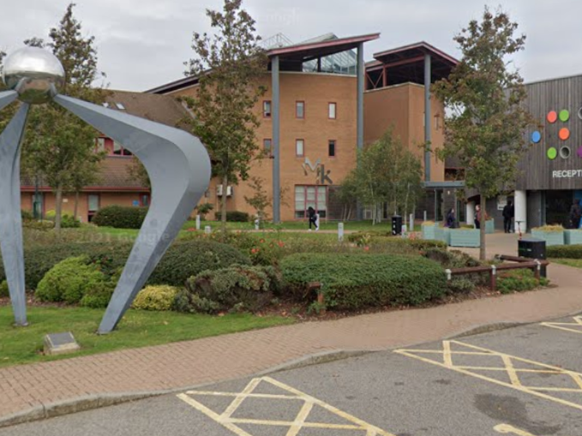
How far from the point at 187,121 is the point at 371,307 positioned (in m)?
14.5

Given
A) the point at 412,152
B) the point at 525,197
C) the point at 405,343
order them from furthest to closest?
1. the point at 412,152
2. the point at 525,197
3. the point at 405,343

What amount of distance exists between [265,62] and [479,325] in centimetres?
1635

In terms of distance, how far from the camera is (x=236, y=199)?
1662 inches

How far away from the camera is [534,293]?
12.7 m

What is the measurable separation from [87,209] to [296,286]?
1249 inches

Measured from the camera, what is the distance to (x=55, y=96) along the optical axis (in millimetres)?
8682

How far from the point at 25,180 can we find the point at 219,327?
2886 centimetres

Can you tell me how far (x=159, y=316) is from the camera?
33.6 feet

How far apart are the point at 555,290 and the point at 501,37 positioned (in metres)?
6.59

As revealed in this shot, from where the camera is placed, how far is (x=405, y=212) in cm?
3665

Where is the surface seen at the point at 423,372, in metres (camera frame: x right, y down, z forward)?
(1.66, 1.92, 7.11)

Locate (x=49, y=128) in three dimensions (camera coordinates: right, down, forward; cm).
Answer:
(-779, -293, 1925)

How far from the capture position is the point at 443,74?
48.1 m

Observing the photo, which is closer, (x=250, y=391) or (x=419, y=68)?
(x=250, y=391)

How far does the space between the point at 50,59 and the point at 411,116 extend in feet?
125

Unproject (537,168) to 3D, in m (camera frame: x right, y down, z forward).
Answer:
(13.62, -2.75, 30.92)

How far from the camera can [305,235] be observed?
18.8 meters

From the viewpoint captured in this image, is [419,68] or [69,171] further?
[419,68]

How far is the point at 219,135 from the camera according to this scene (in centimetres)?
2143

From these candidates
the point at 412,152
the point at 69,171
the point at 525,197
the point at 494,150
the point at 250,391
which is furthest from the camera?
the point at 412,152

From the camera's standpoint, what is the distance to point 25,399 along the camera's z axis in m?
6.15
